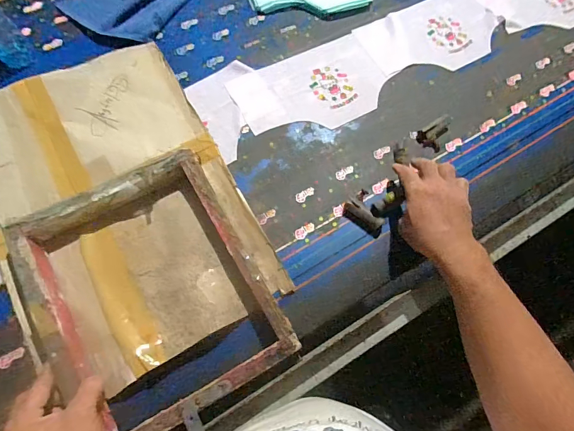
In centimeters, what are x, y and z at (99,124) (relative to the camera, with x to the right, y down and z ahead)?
(-30.1, -14.6, 59.5)

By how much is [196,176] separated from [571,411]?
51.4 cm

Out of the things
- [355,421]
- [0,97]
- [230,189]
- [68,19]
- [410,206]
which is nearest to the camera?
[355,421]

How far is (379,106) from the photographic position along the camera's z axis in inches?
24.57

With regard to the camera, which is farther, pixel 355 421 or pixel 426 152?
pixel 426 152

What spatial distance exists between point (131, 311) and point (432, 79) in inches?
24.79

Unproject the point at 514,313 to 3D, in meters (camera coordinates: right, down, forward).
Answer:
(0.255, 0.109, 0.378)

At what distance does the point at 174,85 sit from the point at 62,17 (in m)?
0.281

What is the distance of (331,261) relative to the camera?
524 mm

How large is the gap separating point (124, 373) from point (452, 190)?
49.1 cm

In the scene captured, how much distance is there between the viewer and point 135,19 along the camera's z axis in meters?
0.694

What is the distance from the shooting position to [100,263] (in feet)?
1.690

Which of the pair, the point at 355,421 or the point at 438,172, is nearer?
the point at 355,421

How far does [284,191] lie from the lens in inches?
22.14

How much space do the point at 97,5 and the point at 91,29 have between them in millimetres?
64

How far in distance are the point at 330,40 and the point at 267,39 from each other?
120mm

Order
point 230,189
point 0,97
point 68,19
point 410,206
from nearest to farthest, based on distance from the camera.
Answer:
point 410,206
point 230,189
point 0,97
point 68,19

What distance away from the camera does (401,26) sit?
2.271ft

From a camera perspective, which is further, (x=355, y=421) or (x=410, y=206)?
(x=410, y=206)

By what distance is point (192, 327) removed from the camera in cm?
46.7

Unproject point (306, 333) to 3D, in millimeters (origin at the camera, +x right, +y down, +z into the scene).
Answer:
(29, 163, 481)

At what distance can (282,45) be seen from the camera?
0.674 m

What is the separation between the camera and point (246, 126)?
60.6 cm
